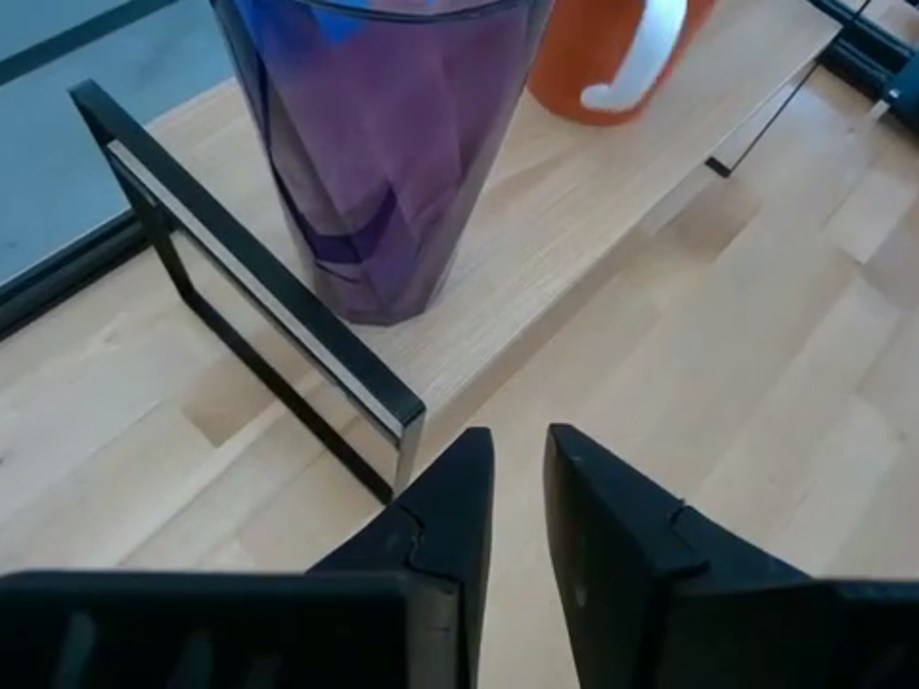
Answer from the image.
**The purple tumbler near (383, 79) is the target. Which way does the handle near (613, 96) have to move in the image to reach it, right or left? Answer in JSON.**
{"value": "left"}

**camera-relative depth of the purple tumbler near (383, 79) versus the handle near (613, 96): closer or farther? Answer in JSON.**
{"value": "closer"}

